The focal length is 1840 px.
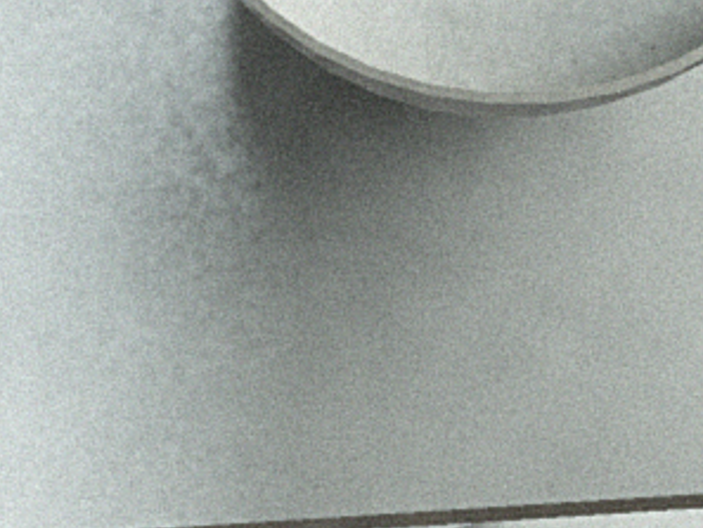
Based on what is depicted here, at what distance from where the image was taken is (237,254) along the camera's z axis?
0.48 meters

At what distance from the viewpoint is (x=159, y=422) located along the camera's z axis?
46.3 centimetres

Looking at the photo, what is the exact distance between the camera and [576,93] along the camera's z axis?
44.7cm

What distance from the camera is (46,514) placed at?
17.78 inches

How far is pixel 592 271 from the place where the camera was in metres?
0.49

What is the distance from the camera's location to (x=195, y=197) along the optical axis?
1.613 ft
